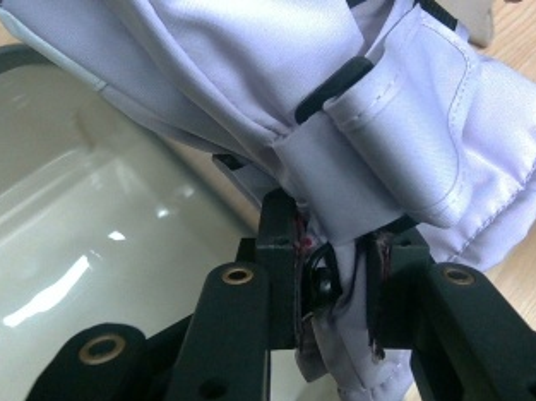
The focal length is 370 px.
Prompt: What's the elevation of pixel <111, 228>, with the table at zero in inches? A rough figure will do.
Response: about 0 in

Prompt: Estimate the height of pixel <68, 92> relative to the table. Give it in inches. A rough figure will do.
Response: about 2 in

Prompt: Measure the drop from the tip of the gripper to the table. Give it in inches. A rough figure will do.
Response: about 6 in

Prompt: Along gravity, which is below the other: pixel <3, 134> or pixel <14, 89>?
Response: pixel <3, 134>

